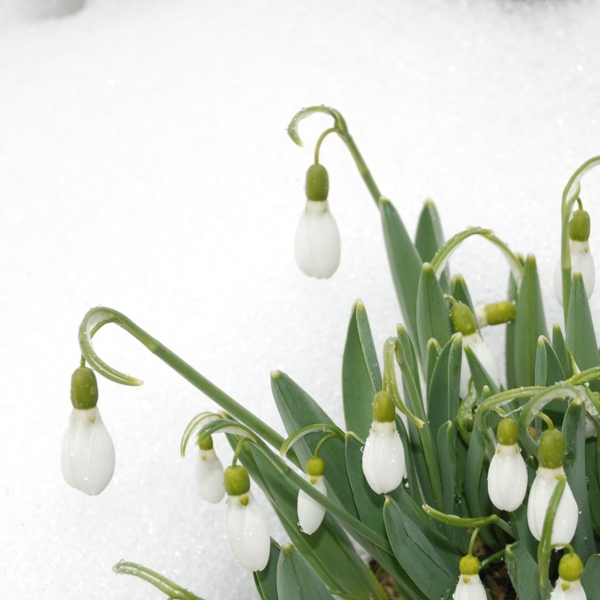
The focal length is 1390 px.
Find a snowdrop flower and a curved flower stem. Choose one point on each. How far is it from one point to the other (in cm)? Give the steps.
Snowdrop flower: pixel (87, 438), depth ≈ 29.2 cm
Curved flower stem: pixel (171, 360), depth ≈ 30.2 cm
Difference across the image ≈ 2.3 cm
Depth difference = 30.2 - 29.2 = 1.0 cm
Straight-line distance = sqrt(difference across the image^2 + depth difference^2) = sqrt(2.3^2 + 1.0^2) = 2.5 cm
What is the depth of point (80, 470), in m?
0.293
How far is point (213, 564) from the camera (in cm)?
37.6
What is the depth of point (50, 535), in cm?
37.7
